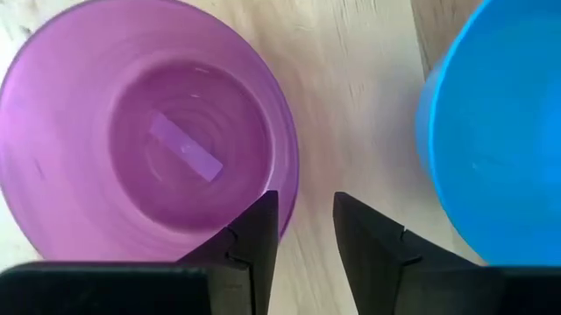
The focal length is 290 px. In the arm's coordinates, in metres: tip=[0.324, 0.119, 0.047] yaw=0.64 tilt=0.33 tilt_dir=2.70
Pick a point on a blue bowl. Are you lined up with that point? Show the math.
Blue bowl: at (491, 131)
Where the gripper would land: (314, 193)
Offset right in the image ~ 0.083 m
Offset up in the image ~ 0.031 m
Image right, in the arm's axes = (cos(yaw), sin(yaw)) = (cos(0.64), sin(0.64)) = (0.802, 0.597)
Image up, in the arm's axes = (-sin(yaw), cos(yaw)) = (-0.597, 0.802)
Move = offset right * image right + offset up * image up = 0.083 * (0.802, 0.597) + 0.031 * (-0.597, 0.802) = (0.048, 0.074) m
Target = tip + move = (0.324, 0.119) + (0.048, 0.074) = (0.372, 0.193) m
Length of the move = sqrt(0.048**2 + 0.074**2) = 0.088 m
Lined up (within 0.02 m)? 0.088 >= 0.02, so no
